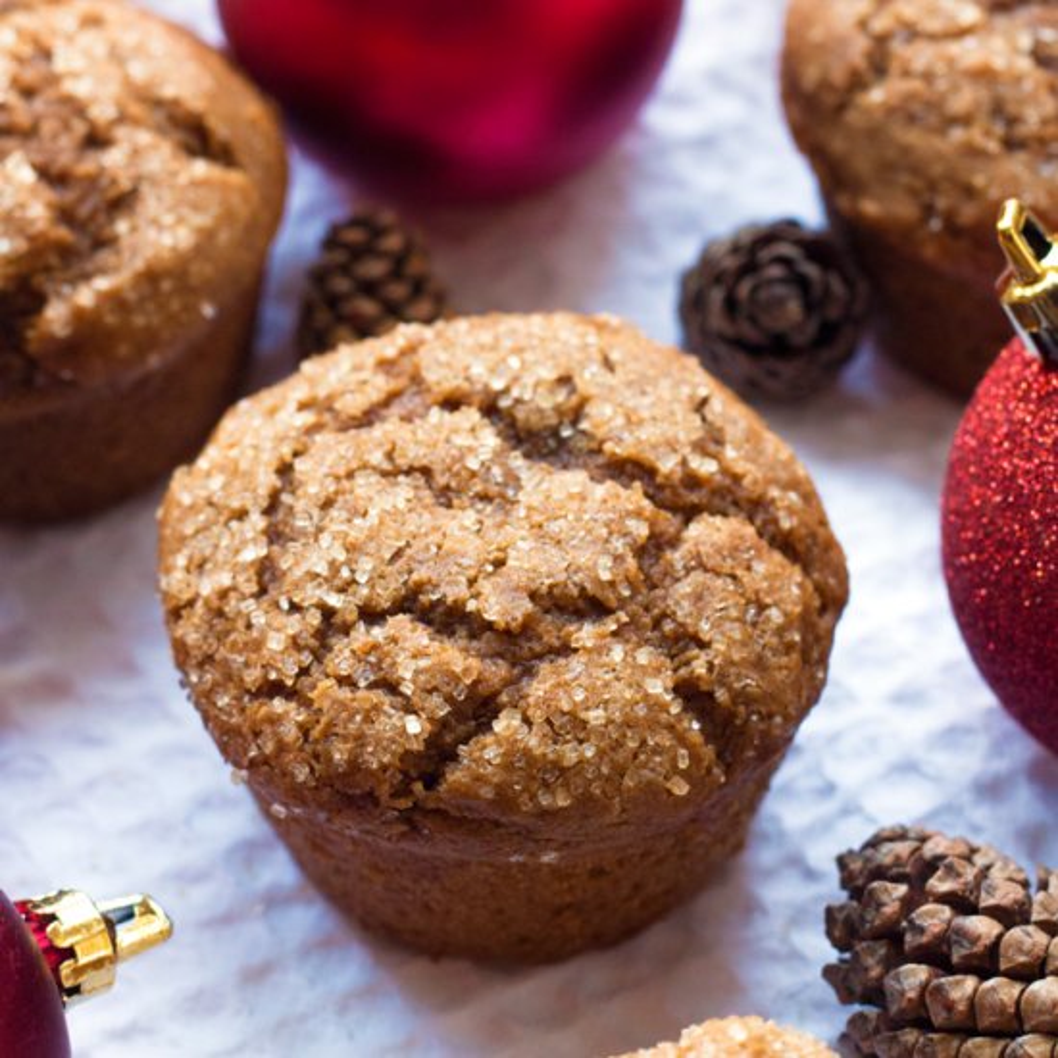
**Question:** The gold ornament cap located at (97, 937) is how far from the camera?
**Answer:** Approximately 25.8 cm

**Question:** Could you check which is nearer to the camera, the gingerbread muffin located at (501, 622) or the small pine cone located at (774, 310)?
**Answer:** The gingerbread muffin

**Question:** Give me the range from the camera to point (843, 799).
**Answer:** Approximately 31.3 cm

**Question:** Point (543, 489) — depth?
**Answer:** Approximately 28.6 cm

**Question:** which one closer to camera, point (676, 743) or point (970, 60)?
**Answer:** Point (676, 743)

